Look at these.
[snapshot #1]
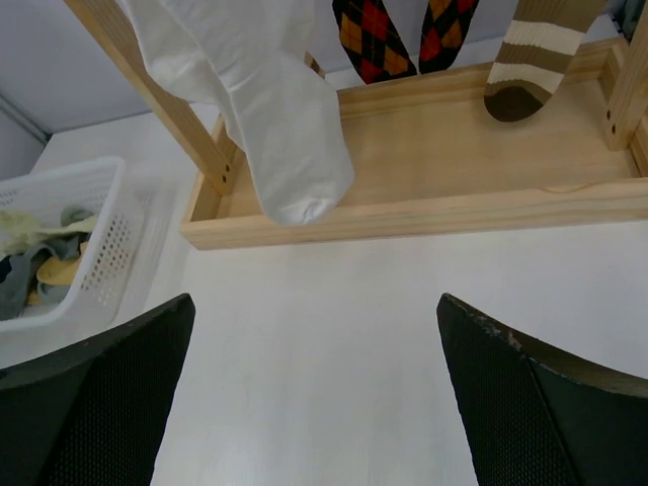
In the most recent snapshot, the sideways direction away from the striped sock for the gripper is left.
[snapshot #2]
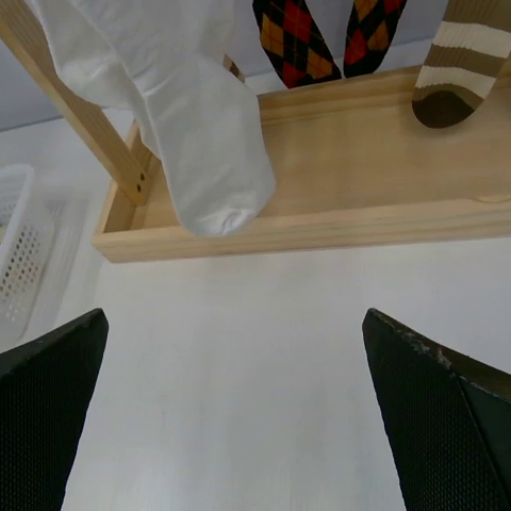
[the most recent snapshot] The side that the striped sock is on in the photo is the right.
